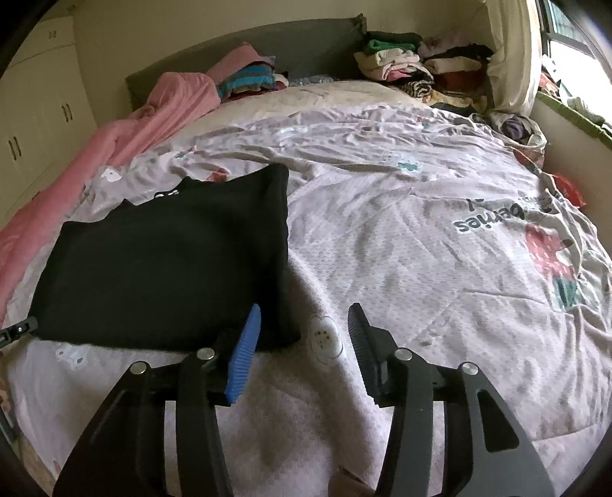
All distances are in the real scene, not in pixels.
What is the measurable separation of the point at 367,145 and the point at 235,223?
0.27 metres

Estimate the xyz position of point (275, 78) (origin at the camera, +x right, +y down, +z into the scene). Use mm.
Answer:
(-192, -1174, 1281)

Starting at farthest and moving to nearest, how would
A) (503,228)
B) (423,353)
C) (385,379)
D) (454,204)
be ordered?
(454,204) > (503,228) > (423,353) > (385,379)

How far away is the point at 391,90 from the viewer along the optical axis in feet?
2.93

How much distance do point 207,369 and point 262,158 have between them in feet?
1.14

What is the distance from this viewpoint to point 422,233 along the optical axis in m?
0.20

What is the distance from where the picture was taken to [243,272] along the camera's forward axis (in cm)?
17.6

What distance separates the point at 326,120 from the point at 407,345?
0.50 metres

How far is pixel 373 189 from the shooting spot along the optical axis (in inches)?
9.98

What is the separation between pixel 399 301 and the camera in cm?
15.0

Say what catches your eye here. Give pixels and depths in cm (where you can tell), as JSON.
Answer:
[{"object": "pink quilt", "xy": [126, 134], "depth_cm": 72.5}, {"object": "curtain", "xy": [513, 57]}, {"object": "bare lilac printed duvet", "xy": [421, 237], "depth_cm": 19.1}, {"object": "black garment", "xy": [165, 260], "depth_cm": 19.5}]

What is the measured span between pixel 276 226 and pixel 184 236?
0.10 meters

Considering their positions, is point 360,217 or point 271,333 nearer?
point 271,333

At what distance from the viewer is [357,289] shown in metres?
0.17

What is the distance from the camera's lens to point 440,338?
0.12 m

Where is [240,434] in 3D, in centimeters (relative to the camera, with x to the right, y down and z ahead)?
(-3.6, 10.3, 9.8)

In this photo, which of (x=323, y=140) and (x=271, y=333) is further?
(x=323, y=140)

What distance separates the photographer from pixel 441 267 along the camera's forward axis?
0.16 meters
